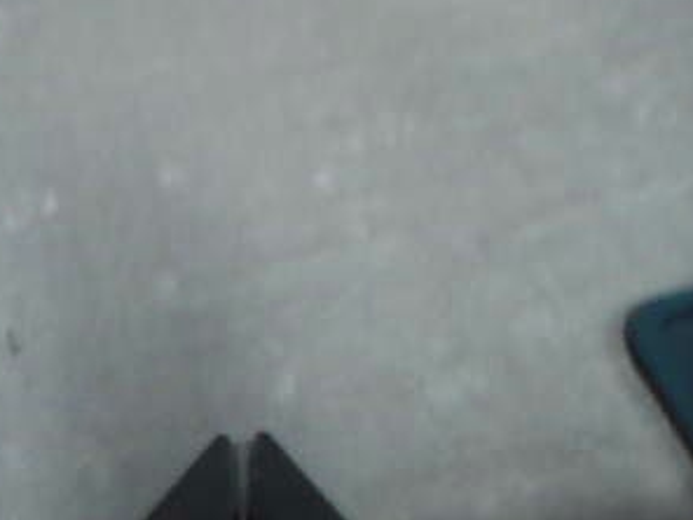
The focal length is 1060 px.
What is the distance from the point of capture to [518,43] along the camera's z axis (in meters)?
0.645

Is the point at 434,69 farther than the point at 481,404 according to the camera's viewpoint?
Yes

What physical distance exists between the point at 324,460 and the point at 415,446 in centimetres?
4.1

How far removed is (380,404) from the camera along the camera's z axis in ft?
1.603

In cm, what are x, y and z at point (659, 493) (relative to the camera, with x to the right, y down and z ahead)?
(13.0, 9.7, 46.8)

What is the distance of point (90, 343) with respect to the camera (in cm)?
50.2

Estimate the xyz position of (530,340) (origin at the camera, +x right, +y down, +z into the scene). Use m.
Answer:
(0.086, 0.038, 0.513)

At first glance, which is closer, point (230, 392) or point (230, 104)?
point (230, 392)

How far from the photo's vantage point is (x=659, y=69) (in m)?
0.633

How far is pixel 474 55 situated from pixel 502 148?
0.078 metres

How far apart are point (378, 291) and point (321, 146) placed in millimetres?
103

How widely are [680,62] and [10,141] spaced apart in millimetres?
390

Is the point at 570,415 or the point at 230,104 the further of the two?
the point at 230,104

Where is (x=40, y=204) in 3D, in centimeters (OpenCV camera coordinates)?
(-16.3, -2.9, 55.5)

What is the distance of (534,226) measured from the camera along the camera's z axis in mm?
557

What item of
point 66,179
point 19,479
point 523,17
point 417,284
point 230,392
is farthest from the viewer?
point 523,17

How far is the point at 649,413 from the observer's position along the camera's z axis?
492 mm

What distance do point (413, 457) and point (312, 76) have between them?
25.0 cm

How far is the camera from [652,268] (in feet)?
1.780

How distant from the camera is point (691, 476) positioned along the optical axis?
1.554ft

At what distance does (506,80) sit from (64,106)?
0.844 feet

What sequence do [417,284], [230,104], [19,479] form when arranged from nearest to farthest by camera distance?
[19,479], [417,284], [230,104]

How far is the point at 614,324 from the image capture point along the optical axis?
52.1cm
